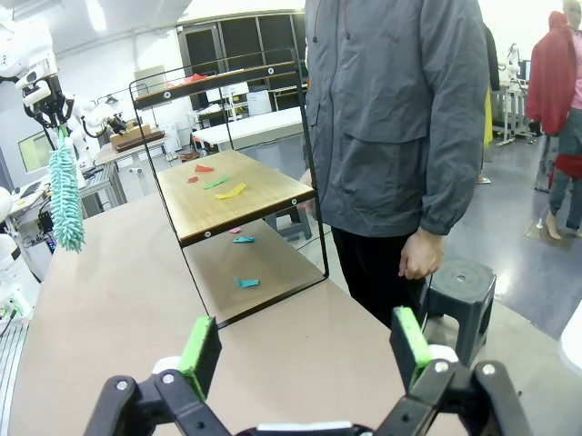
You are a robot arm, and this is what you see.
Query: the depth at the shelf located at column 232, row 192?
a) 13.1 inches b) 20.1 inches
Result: b) 20.1 inches
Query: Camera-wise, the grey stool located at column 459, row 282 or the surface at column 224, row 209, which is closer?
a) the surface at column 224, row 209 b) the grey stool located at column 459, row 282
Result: a) the surface at column 224, row 209
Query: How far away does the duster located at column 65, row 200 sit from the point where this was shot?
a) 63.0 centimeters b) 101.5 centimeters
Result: a) 63.0 centimeters
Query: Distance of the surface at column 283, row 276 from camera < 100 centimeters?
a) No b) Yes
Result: b) Yes
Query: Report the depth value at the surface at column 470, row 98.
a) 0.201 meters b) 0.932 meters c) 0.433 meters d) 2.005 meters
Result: c) 0.433 meters
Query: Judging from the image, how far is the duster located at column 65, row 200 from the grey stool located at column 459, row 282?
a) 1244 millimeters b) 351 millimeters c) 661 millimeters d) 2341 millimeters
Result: a) 1244 millimeters
